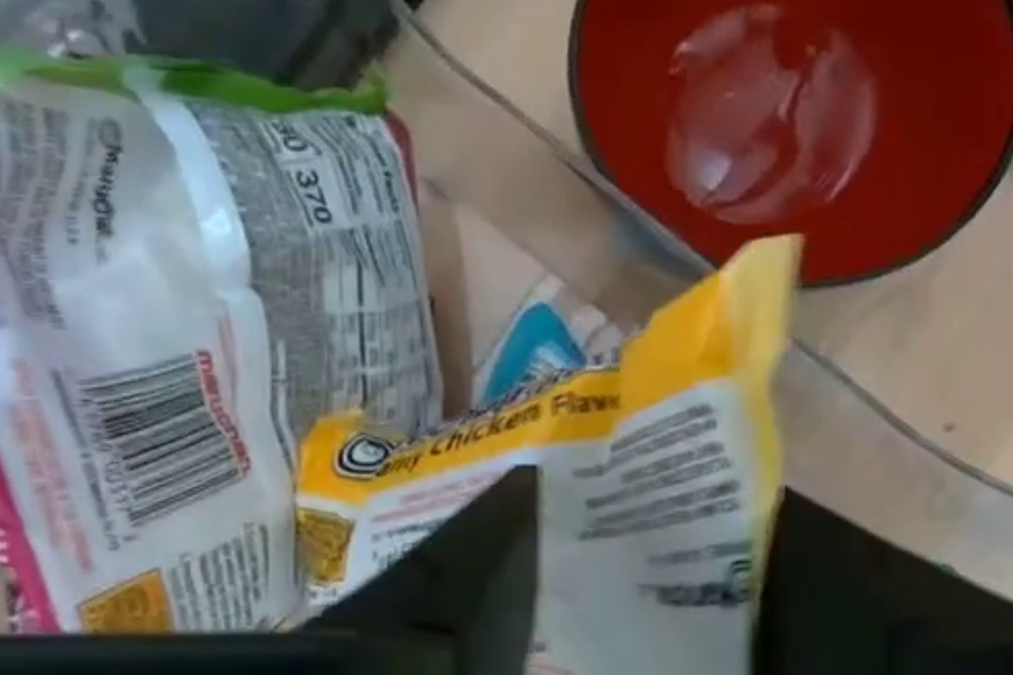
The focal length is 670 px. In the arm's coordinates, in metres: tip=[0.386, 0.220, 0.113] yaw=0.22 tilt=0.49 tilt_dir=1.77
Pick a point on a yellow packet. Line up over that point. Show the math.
Yellow packet: pixel (603, 514)
Spot straight below the gripper: (620, 484)
Error right in the picture ≈ -0.004 m
Error up in the picture ≈ -0.004 m
Picture right, in the arm's axes = (cos(yaw), sin(yaw)) = (cos(0.22), sin(0.22)) = (0.976, 0.218)
Picture up, in the arm's axes = (-sin(yaw), cos(yaw)) = (-0.218, 0.976)
Move = error right × picture right + error up × picture up = -0.004 × (0.976, 0.218) + (-0.004) × (-0.218, 0.976) = (-0.003, -0.005) m
New position = tip + move = (0.386, 0.220) + (-0.003, -0.005) = (0.383, 0.215) m
Distance to move = √((-0.003)² + (-0.005)²) = 0.006 m
Already lined up (within 0.02 m)? 0.006 < 0.02, so yes
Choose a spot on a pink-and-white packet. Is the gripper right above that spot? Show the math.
Pink-and-white packet: pixel (119, 361)
Spot straight below the gripper: (620, 484)
Error right in the picture ≈ -0.091 m
Error up in the picture ≈ 0.021 m
Picture right, in the arm's axes = (cos(yaw), sin(yaw)) = (cos(0.22), sin(0.22)) = (0.976, 0.218)
Picture up, in the arm's axes = (-sin(yaw), cos(yaw)) = (-0.218, 0.976)
Move = error right × picture right + error up × picture up = -0.091 × (0.976, 0.218) + 0.021 × (-0.218, 0.976) = (-0.093, 0.001) m
New position = tip + move = (0.386, 0.220) + (-0.093, 0.001) = (0.293, 0.221) m
Distance to move = √((-0.093)² + 0.001²) = 0.093 m
Lined up (within 0.02 m)? 0.093 ≥ 0.02, so no
